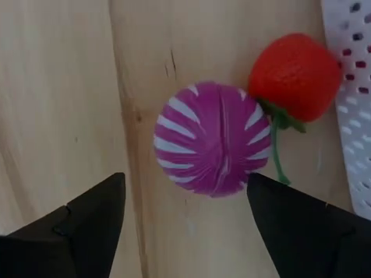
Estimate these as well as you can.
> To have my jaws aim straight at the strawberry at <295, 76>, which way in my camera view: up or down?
up
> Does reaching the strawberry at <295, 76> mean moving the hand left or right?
right
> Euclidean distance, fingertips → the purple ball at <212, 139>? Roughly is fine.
about 1 inch
